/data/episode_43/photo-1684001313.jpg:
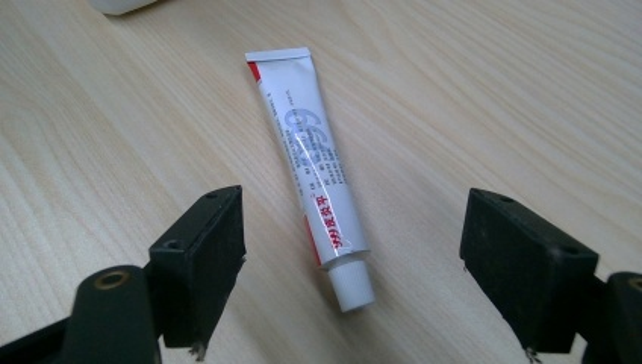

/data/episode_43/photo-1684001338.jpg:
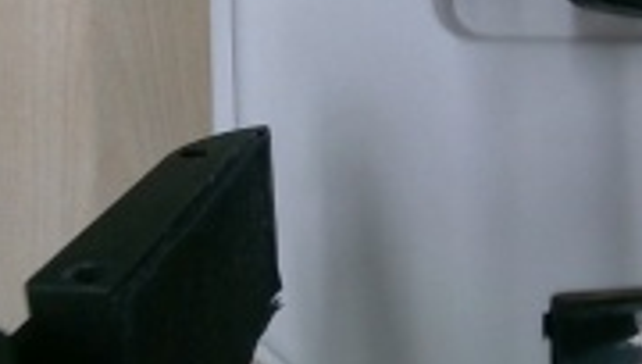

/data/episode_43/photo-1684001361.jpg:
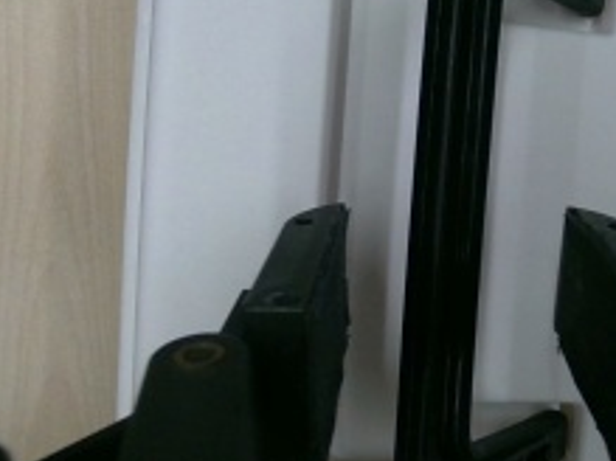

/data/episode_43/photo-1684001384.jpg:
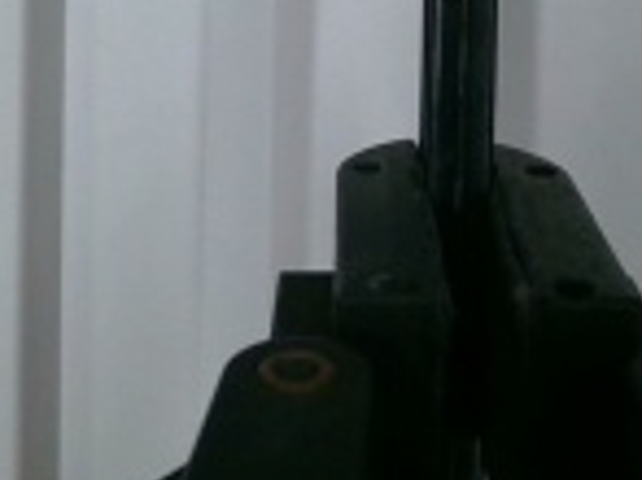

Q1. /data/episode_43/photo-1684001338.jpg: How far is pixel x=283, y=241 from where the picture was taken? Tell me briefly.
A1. The distance between the lens and pixel x=283, y=241 is 5.2 inches.

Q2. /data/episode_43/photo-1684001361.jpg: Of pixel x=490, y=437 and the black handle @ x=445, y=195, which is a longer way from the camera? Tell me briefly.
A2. Of pixel x=490, y=437 and the black handle @ x=445, y=195, the camera is farther from pixel x=490, y=437.

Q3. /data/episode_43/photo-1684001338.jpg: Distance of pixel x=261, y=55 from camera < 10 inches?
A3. yes

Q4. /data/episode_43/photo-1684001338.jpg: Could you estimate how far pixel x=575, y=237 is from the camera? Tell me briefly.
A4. Relative to the camera, pixel x=575, y=237 sits at a depth of 5.2 inches.

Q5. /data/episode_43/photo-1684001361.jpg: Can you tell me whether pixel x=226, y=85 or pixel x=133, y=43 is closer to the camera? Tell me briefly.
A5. The nearer to the camera, of pixel x=226, y=85 and pixel x=133, y=43, is pixel x=226, y=85.

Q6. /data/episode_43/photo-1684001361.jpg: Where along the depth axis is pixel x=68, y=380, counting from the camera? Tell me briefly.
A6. From where the picture was taken, pixel x=68, y=380 is about 10.4 inches away.

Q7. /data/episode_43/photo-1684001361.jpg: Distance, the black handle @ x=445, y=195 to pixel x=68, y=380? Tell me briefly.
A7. The estimated distance from pixel x=68, y=380 to the black handle @ x=445, y=195 is 8.9 inches.

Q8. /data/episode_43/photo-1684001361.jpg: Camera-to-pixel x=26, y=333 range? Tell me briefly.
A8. Pixel x=26, y=333 sits 10.3 inches from the camera.

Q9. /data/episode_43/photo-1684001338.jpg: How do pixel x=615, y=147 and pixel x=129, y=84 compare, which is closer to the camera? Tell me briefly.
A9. Weighing pixel x=615, y=147 against pixel x=129, y=84 for camera distance, the nearer is pixel x=615, y=147.

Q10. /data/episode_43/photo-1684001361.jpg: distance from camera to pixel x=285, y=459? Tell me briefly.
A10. From where the picture was taken, pixel x=285, y=459 is about 2.9 inches away.

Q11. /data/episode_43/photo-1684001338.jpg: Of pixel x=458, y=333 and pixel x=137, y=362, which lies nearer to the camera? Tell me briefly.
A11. Looking at pixel x=458, y=333 and pixel x=137, y=362, what sits nearer the lens is pixel x=137, y=362.

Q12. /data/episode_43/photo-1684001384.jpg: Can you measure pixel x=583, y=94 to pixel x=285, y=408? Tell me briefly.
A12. The 3D distance between pixel x=583, y=94 and pixel x=285, y=408 comes to 10.2 inches.

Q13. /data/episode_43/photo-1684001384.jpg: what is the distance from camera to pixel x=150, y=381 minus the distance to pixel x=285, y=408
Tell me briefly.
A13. The camera's distance to pixel x=150, y=381 is greater than its distance to pixel x=285, y=408 by 8.2 inches.

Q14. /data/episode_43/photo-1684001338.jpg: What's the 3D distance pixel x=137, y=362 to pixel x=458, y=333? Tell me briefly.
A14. distance from pixel x=137, y=362 to pixel x=458, y=333 is roughly 2.9 inches

